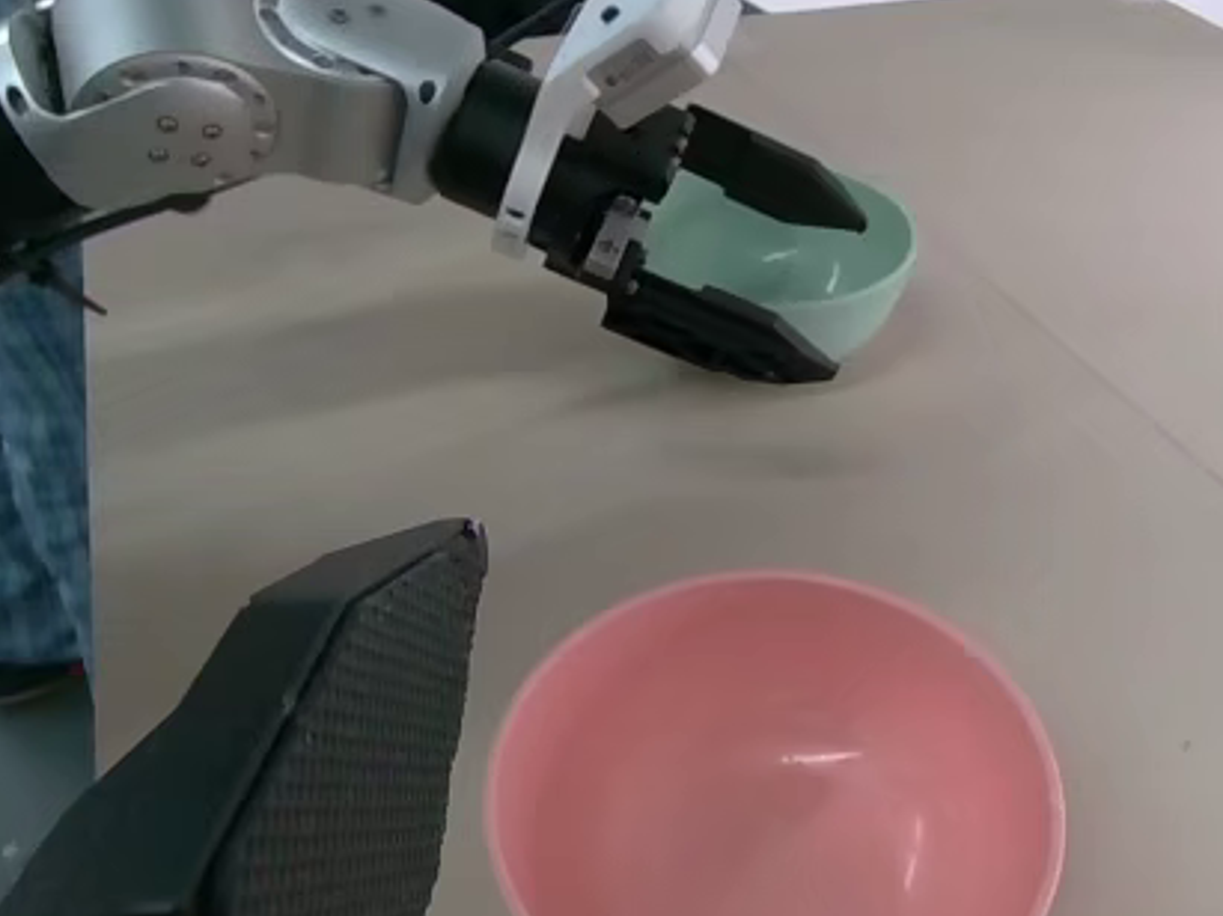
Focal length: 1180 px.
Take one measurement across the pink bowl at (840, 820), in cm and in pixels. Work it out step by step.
Actual size ≈ 13.4 cm
Edge pixels: (486, 820), (1063, 820)
Size in the image = 1063 - 486 = 577 px
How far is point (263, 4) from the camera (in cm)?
34.6
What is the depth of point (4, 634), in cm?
107.3
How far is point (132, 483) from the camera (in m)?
0.400
